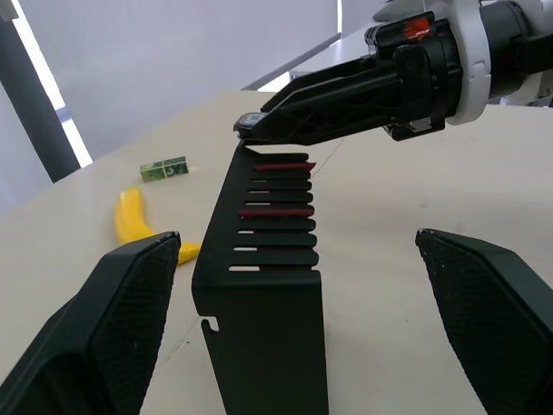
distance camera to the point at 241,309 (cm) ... 13
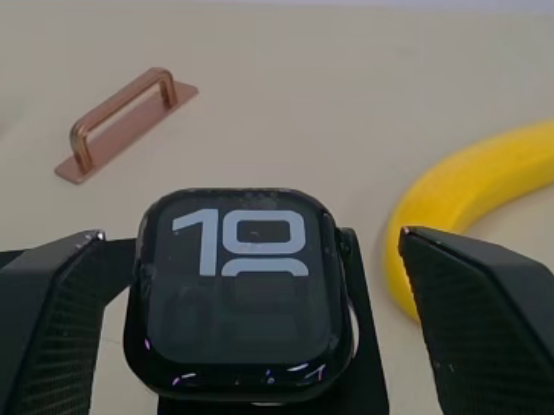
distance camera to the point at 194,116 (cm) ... 46
